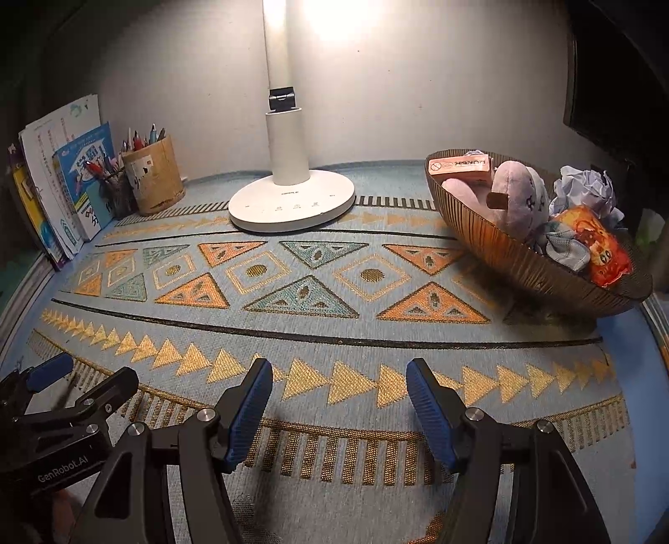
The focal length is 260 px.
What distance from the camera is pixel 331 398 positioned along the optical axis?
0.456 feet

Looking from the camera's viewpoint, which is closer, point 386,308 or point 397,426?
point 397,426

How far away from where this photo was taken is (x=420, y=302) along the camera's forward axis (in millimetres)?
186

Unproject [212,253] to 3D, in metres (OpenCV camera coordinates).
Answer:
(-0.130, -0.045, 0.243)

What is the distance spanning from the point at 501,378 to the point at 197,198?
455mm

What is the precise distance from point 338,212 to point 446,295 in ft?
0.471

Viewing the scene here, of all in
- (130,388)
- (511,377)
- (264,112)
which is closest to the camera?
(130,388)

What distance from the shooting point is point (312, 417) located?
13.1 cm

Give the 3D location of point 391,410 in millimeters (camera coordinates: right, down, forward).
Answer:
(30, 63, 132)

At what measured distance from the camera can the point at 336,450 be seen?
0.385 feet

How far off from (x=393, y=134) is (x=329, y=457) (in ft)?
1.262

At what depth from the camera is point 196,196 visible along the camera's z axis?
1.197 ft

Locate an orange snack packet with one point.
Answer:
(598, 247)

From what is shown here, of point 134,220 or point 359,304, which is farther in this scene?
point 134,220

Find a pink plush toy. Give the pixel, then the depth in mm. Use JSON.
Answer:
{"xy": [518, 193], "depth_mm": 120}

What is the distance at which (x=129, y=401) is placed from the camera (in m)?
0.129

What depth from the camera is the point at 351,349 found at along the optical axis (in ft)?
0.529

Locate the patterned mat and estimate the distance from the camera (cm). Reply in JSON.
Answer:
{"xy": [317, 293], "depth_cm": 19.7}

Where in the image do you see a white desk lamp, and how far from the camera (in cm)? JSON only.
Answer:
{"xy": [292, 201], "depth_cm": 27.5}

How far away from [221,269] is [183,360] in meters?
0.099

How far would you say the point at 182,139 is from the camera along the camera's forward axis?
0.331 m

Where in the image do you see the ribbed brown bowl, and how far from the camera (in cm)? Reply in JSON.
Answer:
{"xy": [501, 251], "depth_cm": 13.7}
